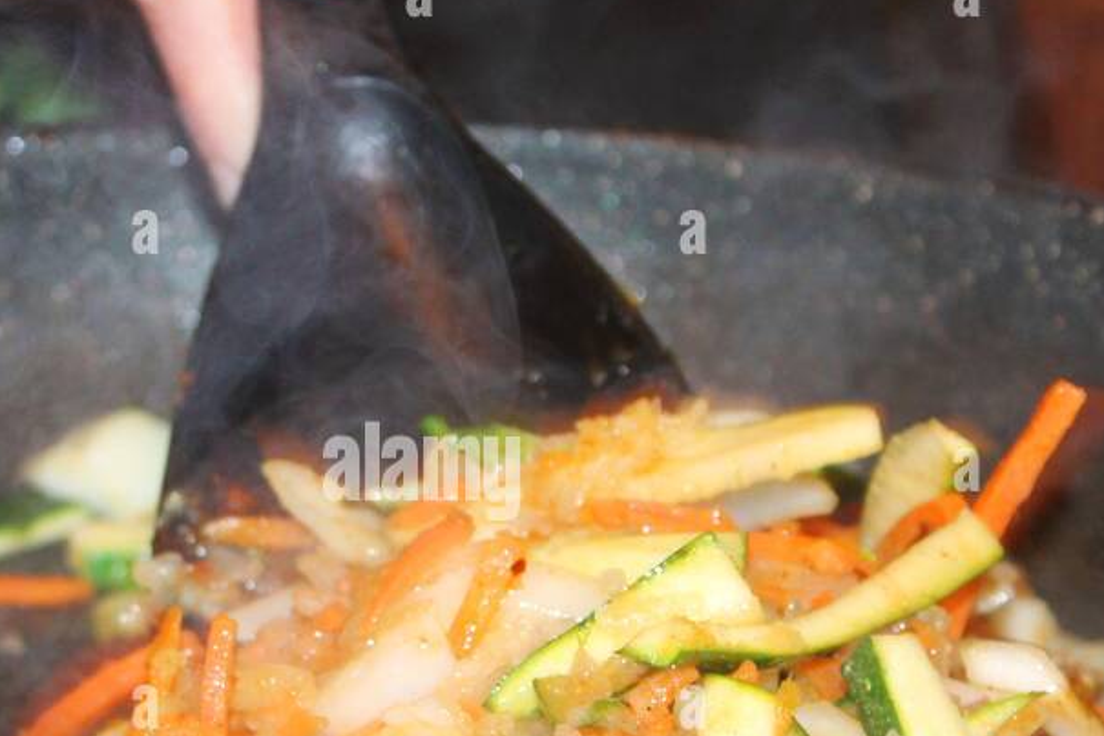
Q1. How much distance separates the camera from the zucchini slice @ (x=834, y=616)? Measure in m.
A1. The camera is 0.450 m from the zucchini slice @ (x=834, y=616).

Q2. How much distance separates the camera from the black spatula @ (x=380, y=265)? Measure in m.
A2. The camera is 0.503 m from the black spatula @ (x=380, y=265).

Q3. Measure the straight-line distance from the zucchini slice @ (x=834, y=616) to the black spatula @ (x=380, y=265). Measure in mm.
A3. approx 92 mm

